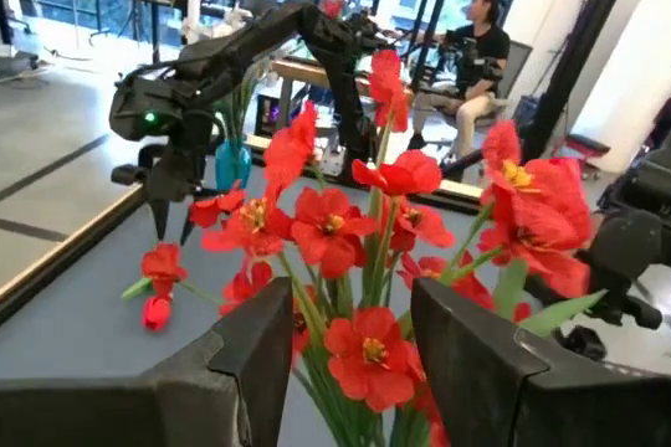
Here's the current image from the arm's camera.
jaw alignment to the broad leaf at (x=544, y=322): 0.107 metres right; 0.060 metres down
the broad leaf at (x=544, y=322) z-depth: 0.205 metres
